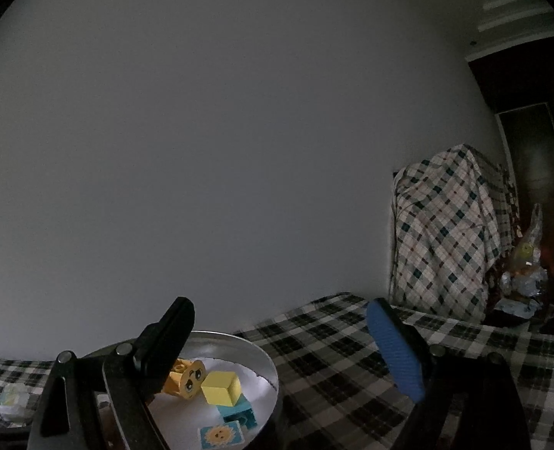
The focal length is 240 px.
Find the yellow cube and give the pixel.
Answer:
(221, 389)

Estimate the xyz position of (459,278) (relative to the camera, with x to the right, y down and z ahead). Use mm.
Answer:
(487, 139, 487)

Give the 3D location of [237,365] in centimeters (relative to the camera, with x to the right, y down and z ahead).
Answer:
(-5.2, 18.3, 26.8)

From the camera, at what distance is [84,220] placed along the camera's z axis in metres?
0.31

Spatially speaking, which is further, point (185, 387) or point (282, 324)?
point (282, 324)

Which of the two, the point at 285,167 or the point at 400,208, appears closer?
the point at 285,167

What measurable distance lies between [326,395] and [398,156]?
2.218ft

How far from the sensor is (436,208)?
557 mm

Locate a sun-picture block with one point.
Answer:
(221,435)

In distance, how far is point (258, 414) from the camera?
0.605 feet

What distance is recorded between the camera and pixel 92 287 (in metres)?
0.32

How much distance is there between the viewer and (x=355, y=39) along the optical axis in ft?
1.90

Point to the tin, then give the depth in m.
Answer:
[267,366], 0.224 m

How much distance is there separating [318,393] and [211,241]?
30.0 centimetres

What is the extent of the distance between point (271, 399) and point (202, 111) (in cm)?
46.2

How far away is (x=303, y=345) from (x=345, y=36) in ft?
2.76

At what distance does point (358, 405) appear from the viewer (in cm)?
18.2

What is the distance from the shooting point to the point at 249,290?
0.44 m

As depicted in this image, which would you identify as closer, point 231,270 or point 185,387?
point 185,387

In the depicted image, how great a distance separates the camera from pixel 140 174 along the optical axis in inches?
13.96
